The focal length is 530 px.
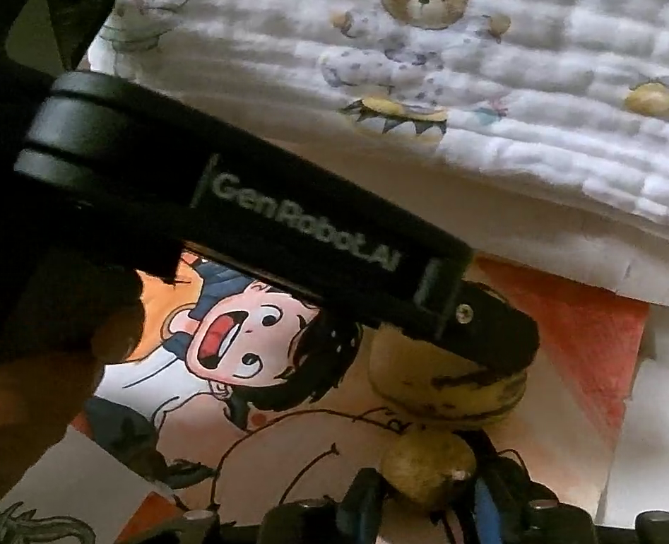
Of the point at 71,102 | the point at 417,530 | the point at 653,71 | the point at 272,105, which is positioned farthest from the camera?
the point at 272,105

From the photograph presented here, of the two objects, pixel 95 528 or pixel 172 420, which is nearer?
pixel 95 528

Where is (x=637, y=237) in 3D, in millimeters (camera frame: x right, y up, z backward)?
(105, 16, -164)

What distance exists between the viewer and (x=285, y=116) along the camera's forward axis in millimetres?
185

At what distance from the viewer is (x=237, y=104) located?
0.185m

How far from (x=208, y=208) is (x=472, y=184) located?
0.432 ft

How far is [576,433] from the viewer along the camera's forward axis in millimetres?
169

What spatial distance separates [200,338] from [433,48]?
0.156 m

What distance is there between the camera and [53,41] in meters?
0.120

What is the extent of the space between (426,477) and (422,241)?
7.9cm

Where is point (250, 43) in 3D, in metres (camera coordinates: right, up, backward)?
(-0.032, 0.081, -0.174)

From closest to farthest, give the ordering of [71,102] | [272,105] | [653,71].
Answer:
1. [71,102]
2. [653,71]
3. [272,105]

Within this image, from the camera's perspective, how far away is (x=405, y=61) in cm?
16.7

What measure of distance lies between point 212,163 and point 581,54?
0.390ft

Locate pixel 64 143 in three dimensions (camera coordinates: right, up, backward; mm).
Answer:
(-43, 21, -74)

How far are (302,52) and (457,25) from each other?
5.3 cm

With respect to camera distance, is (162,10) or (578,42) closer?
(578,42)

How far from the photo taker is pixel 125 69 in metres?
0.180

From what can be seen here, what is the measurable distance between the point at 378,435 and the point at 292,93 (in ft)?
0.411

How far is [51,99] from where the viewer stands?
76 millimetres

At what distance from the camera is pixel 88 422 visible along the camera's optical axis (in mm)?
200

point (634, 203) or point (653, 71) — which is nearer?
point (653, 71)

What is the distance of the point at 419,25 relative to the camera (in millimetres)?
159
